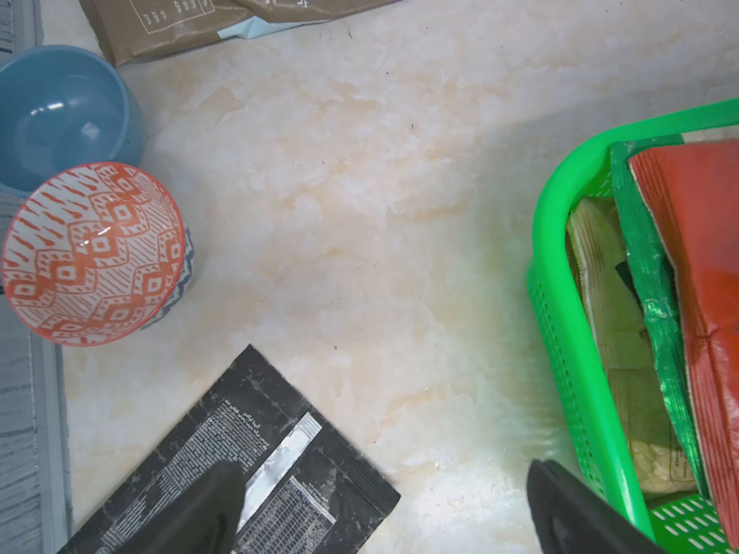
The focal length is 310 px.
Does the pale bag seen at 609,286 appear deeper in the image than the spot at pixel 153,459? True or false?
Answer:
False.
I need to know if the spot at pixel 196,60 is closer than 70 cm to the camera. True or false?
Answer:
True.
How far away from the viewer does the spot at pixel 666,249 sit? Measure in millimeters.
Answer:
158 mm.
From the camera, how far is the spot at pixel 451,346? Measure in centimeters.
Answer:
24.2 cm.
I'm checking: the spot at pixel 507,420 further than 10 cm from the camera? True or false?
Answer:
True.
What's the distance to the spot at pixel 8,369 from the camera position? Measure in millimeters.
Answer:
233 mm.
